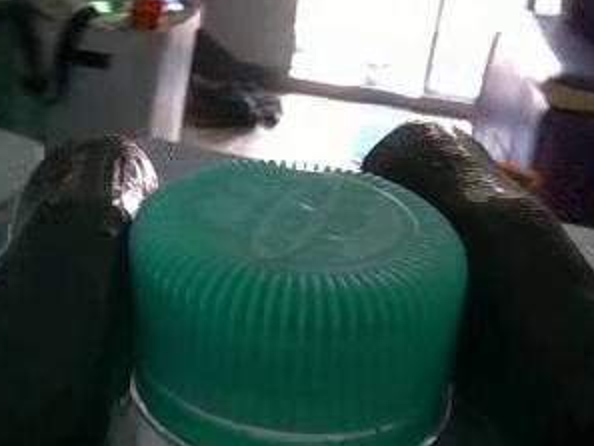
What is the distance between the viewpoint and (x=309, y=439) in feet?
0.234

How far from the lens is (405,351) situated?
70 mm

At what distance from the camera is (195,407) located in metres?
0.072

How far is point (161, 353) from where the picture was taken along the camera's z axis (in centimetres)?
7.2

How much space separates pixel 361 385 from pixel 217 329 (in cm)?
1.3

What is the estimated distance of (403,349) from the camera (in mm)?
70

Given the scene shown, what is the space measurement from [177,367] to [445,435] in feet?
0.086

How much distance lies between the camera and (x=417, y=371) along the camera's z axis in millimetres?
72

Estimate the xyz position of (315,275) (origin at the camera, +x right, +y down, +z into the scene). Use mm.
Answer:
(1, 4, 68)

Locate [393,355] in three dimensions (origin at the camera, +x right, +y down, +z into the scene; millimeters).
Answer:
(8, 11, 70)

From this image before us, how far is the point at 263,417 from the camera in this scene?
70mm

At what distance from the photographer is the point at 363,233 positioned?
7.4 cm

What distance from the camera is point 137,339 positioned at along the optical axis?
7.3cm

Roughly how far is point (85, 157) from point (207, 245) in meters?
0.023

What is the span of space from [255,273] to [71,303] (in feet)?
0.050

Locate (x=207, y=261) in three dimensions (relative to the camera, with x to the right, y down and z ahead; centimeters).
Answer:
(-0.8, 0.3, 6.9)
